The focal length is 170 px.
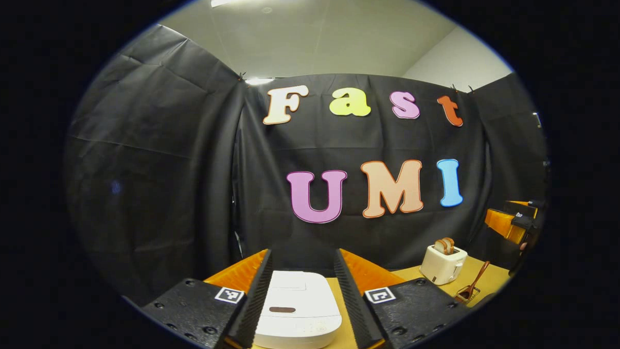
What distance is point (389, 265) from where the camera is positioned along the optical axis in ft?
2.109

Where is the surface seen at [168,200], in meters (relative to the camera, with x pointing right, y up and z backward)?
(-0.499, -0.102, -0.413)

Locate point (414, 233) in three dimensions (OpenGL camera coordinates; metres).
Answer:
(0.526, -0.328, -0.647)

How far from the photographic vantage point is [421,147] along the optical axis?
71.9 centimetres

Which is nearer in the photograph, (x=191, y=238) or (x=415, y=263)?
(x=191, y=238)

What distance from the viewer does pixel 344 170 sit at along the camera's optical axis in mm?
768

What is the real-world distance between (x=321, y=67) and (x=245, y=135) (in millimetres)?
1082

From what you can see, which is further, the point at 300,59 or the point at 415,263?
the point at 300,59

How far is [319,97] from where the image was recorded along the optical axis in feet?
2.958

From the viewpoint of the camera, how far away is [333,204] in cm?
74.0

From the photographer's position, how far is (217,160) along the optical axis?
0.714 metres

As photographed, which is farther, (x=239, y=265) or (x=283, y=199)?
(x=283, y=199)

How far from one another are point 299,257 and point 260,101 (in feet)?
3.606

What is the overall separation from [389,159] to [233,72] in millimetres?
1159

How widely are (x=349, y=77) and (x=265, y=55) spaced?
0.754m

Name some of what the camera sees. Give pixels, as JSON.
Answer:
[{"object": "table", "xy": [496, 277]}]

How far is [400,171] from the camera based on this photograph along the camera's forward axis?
713mm

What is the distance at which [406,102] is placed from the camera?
78.8cm
